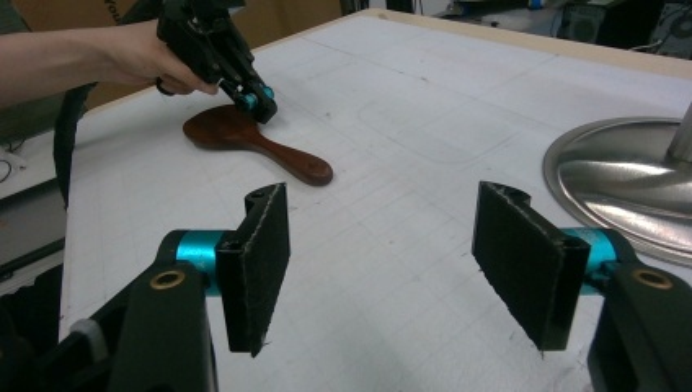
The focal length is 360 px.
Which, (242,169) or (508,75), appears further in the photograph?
(508,75)

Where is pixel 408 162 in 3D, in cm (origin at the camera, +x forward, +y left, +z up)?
(28.6, -5.0, 2.6)

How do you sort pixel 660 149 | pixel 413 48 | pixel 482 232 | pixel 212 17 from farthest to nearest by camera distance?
pixel 413 48 → pixel 212 17 → pixel 660 149 → pixel 482 232

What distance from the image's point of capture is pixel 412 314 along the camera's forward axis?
185 mm

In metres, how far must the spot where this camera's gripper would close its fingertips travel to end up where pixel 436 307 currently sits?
0.098

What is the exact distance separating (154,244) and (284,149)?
0.421ft

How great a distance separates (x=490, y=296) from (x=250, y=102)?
0.277m

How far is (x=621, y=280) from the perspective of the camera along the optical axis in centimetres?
6.3

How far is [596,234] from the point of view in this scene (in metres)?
0.078

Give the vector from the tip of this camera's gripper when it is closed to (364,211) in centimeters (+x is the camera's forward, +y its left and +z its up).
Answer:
(13.9, -0.4, -0.5)

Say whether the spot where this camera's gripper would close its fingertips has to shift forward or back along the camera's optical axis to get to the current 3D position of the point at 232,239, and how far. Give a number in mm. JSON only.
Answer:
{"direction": "back", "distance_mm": 38}

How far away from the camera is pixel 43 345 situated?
31.0 cm

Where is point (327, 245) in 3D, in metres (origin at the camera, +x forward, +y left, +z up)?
(0.233, 0.013, -0.033)

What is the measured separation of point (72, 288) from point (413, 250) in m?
0.235

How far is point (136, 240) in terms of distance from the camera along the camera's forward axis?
27.1 centimetres

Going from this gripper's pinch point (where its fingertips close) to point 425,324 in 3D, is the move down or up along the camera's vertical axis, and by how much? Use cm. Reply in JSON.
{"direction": "down", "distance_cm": 5.9}

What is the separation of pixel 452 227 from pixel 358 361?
0.101 m

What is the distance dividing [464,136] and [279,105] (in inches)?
8.63

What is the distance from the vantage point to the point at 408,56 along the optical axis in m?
0.460

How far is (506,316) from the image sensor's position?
0.576ft

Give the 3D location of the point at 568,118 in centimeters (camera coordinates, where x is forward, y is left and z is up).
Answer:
(29.4, -18.5, 6.4)

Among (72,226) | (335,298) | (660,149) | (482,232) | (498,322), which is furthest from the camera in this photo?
(72,226)

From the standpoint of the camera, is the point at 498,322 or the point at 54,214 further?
the point at 54,214

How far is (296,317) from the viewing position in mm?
196

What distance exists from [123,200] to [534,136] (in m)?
0.358

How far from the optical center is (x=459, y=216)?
0.231 meters
